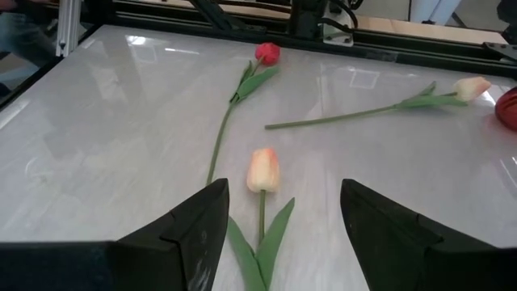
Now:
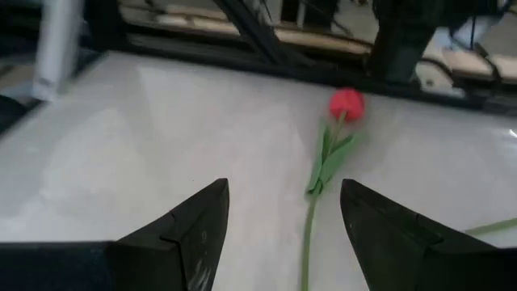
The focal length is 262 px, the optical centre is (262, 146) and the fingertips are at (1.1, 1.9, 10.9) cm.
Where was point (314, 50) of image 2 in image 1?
[248, 17]
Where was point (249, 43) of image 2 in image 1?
[201, 13]
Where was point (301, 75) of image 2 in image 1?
[241, 37]
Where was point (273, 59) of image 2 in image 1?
[220, 25]
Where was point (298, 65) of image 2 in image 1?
[237, 29]
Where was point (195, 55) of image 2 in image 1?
[164, 24]
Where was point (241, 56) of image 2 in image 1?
[197, 24]
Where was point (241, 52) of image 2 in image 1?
[196, 21]
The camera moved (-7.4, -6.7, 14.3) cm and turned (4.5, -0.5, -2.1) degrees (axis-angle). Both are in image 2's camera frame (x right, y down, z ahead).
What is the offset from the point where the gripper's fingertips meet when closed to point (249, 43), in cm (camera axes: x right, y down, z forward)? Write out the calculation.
Same point in image 1: (201, 13)
Lens distortion: small
With the camera's turn undone = (201, 13) rotated by (-4.5, 0.5, 2.1) degrees = (210, 36)
Parallax in x = 210 - 249 = -39 px
Pixels from centre = 210 - 262 = -52 px
Depth = (focal length * move right - pixels from centre * move ahead) / parallax = (262 * (-7.4) - (-52) * 14.3) / (-39) = (-1938.8 - (-743.6)) / (-39) = -1195.2 / (-39) = 30.6 cm
Right of the camera = (x - centre x) * depth / focal length = (249 - 262) * 30.6 / 262 = -1.5 cm
Down from the camera = (y - centre y) * depth / focal length = (43 - 146) * 30.6 / 262 = -12.0 cm
Offset = (right, down, depth) - fingertips = (-1.5, -12.0, 30.6) - (1.1, 1.9, 10.9) = (-2.6, -13.9, 19.7) cm
Between the fingers? no
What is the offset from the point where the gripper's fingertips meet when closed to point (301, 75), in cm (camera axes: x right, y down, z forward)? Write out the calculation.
Same point in image 1: (241, 37)
Lens distortion: small
With the camera's turn undone = (241, 37) rotated by (-4.5, 0.5, 2.1) degrees = (247, 60)
Parallax in x = 247 - 301 = -54 px
Pixels from centre = 247 - 262 = -15 px
Depth = (focal length * move right - pixels from centre * move ahead) / parallax = (262 * (-7.4) - (-15) * 14.3) / (-54) = (-1938.8 - (-214.5)) / (-54) = -1724.3 / (-54) = 31.9 cm
Right of the camera = (x - centre x) * depth / focal length = (301 - 262) * 31.9 / 262 = 4.7 cm
Down from the camera = (y - centre y) * depth / focal length = (75 - 146) * 31.9 / 262 = -8.6 cm
Offset = (right, down, depth) - fingertips = (4.7, -8.6, 31.9) - (1.1, 1.9, 10.9) = (3.6, -10.5, 21.0) cm
Between the fingers? no
